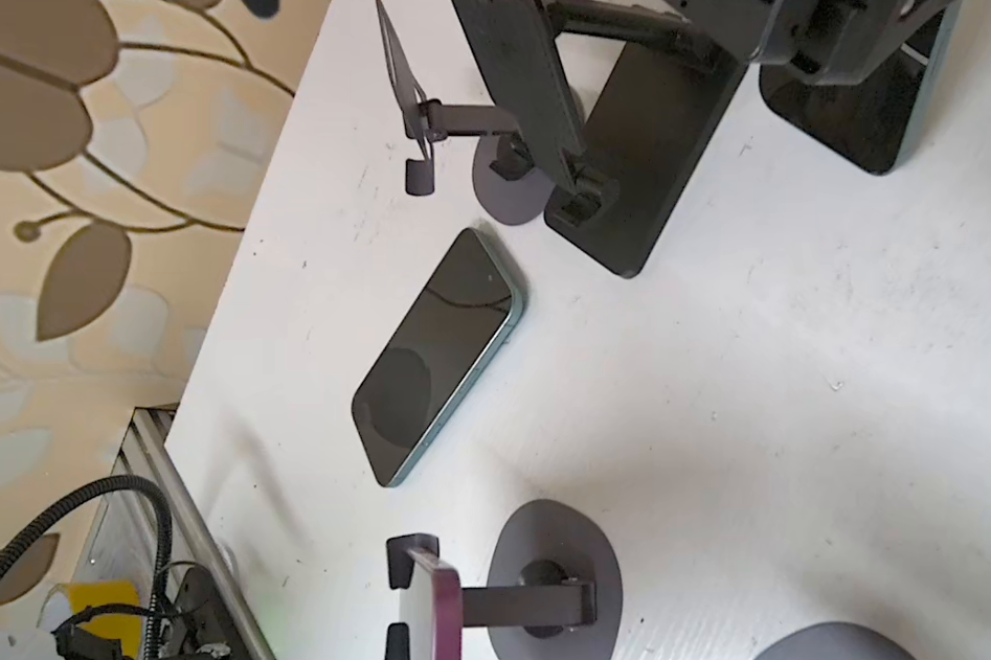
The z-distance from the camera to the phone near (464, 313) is 40.2 centimeters.
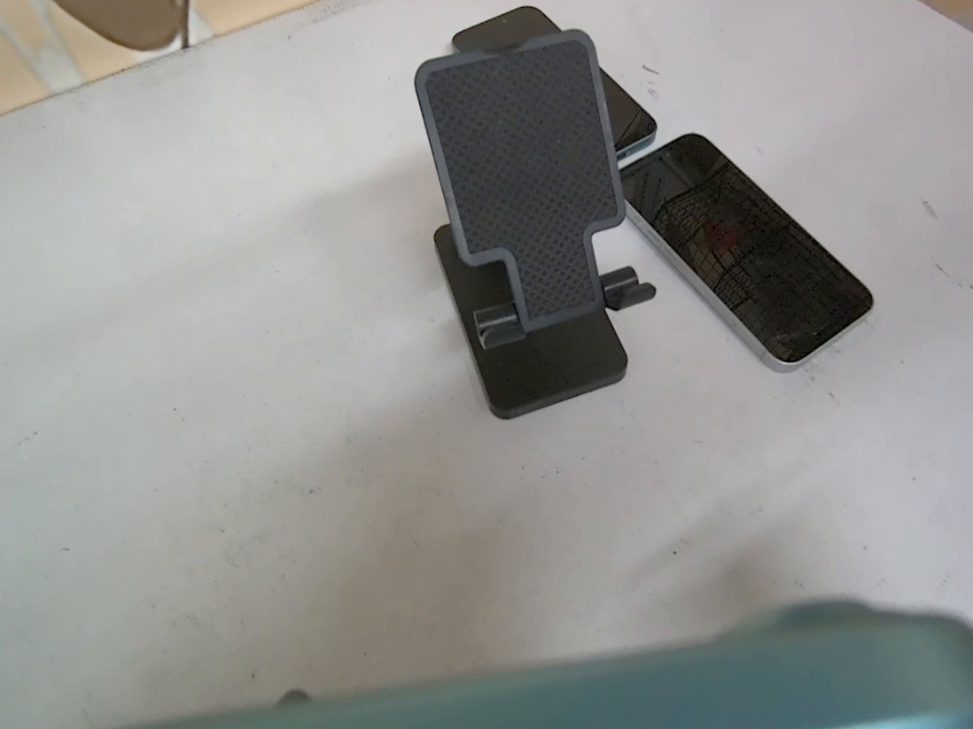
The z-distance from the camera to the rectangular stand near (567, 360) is 28.4 centimeters.
